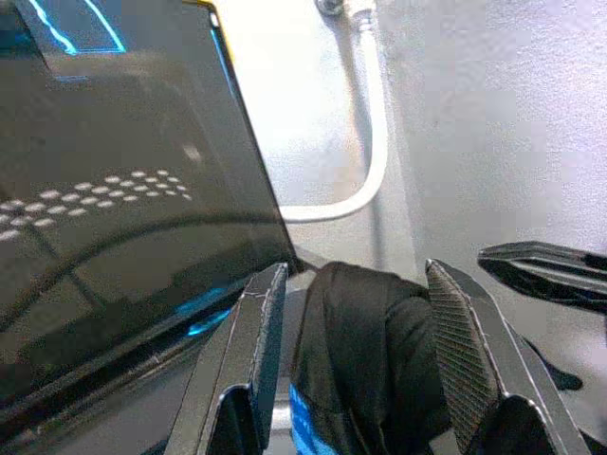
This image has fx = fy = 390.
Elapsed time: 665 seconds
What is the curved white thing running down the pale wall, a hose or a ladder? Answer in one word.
Hose

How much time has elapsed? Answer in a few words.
665 seconds

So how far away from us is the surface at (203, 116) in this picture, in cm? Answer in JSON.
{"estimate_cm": 33.4}

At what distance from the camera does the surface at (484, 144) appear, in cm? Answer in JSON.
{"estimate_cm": 59.0}

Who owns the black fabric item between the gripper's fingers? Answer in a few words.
Can't tell from the photo

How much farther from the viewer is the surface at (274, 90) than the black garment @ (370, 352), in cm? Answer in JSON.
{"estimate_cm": 22.7}

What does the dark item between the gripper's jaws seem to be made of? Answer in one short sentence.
It seems to be made of fabric.

